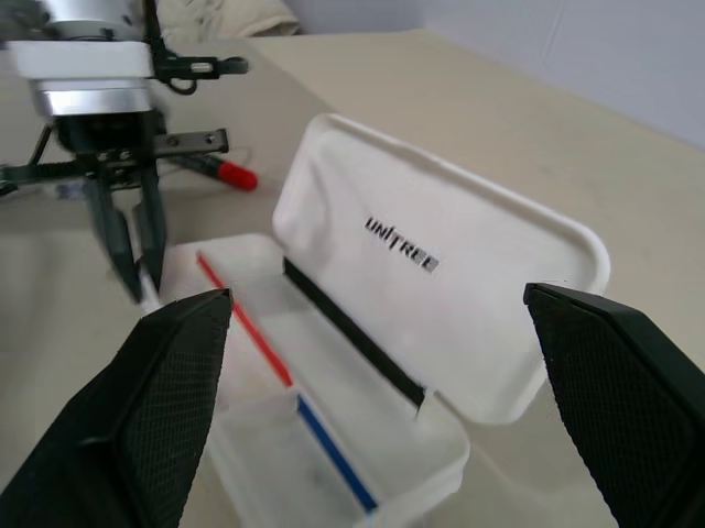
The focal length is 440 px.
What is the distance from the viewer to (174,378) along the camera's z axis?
0.069 metres

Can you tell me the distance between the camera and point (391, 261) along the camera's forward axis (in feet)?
0.700

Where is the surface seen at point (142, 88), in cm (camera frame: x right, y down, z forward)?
(-8.9, -7.7, 18.8)

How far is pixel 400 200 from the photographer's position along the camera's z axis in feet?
0.694

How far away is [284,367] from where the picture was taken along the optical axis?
0.228 meters

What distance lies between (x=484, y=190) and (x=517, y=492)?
13.7 centimetres

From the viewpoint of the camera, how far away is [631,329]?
69 millimetres

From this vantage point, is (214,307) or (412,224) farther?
(412,224)

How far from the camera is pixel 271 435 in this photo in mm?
198

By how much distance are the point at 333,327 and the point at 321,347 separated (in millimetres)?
15

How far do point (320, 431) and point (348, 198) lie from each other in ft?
0.389

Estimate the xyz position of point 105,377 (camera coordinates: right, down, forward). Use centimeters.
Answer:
(-3.5, 1.7, 6.2)

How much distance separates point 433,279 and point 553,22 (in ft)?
2.027

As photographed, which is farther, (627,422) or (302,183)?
(302,183)

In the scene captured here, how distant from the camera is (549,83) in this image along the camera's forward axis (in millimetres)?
664

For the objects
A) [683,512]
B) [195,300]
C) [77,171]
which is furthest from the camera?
[77,171]

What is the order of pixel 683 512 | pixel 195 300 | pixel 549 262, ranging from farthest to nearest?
pixel 549 262 > pixel 195 300 > pixel 683 512

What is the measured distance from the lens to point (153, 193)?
24.0 centimetres

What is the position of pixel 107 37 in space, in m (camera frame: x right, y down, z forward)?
(-0.121, -0.114, 0.216)

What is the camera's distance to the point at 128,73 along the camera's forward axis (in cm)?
18.1

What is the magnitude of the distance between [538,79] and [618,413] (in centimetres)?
72.9

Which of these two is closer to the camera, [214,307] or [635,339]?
[635,339]

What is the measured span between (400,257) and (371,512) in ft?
0.363
